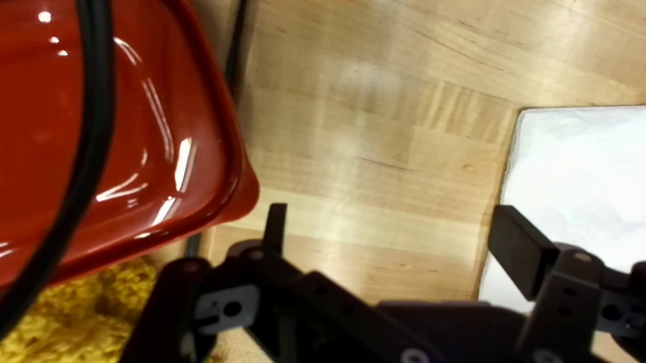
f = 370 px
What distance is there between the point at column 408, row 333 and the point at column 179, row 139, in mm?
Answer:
About 119 millimeters apart.
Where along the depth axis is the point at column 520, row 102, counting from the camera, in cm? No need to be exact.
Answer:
It's 21 centimeters away.
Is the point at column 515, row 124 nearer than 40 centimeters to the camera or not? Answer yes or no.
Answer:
Yes
